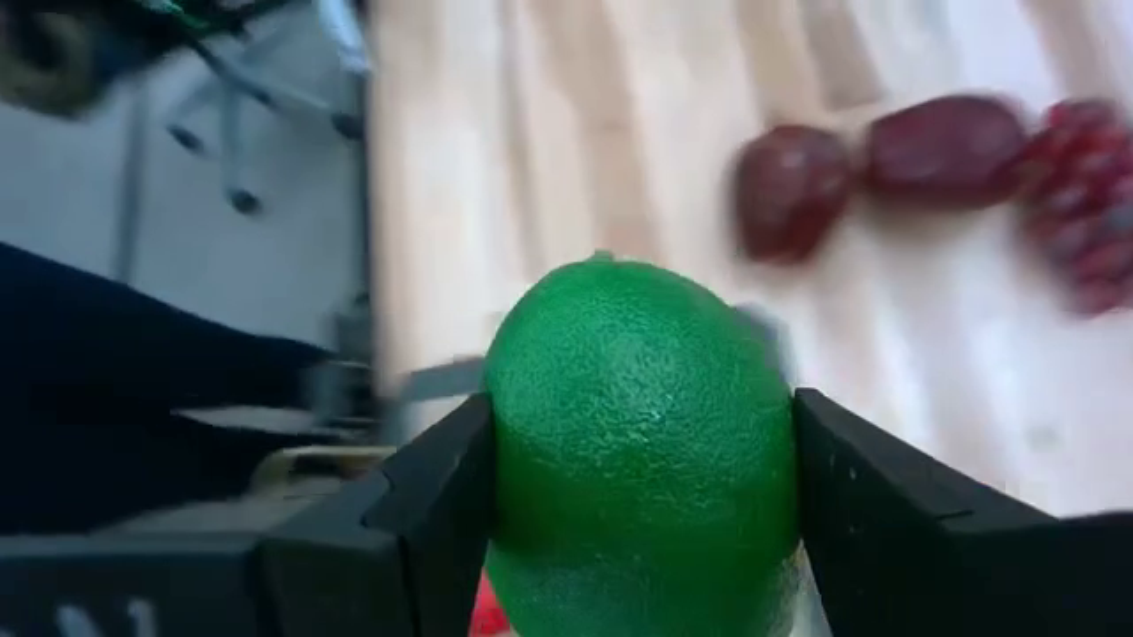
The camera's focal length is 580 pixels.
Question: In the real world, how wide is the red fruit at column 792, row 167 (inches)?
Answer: roughly 2.5in

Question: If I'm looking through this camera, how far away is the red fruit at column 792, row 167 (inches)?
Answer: roughly 12.9in

